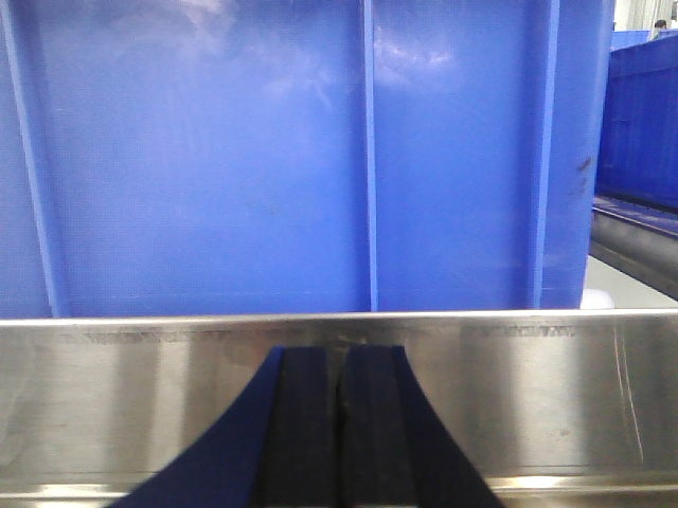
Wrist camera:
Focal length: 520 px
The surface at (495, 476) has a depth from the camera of 22 centimeters.
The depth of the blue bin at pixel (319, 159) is 21 centimeters.
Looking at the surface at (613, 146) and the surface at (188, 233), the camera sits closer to the surface at (188, 233).
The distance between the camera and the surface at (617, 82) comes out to 58 centimeters.
